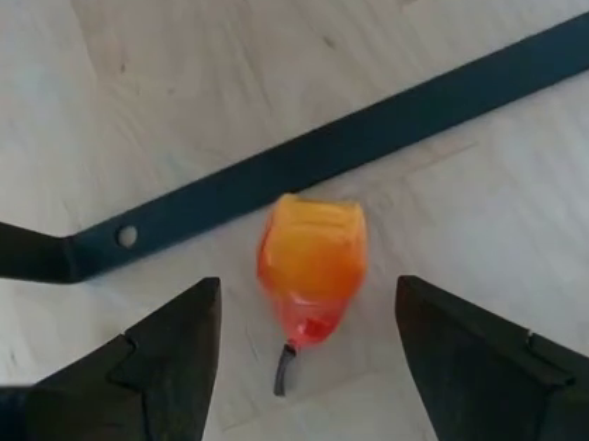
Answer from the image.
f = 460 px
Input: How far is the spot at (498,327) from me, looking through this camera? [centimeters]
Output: Looks like 7.8cm.
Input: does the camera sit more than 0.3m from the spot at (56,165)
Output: nope
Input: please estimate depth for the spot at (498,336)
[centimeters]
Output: Looks like 7.5cm.
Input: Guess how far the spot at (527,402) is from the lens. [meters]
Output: Close to 0.063m.
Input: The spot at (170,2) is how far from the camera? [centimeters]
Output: Its depth is about 14.3cm.
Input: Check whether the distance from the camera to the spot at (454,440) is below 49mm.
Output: nope
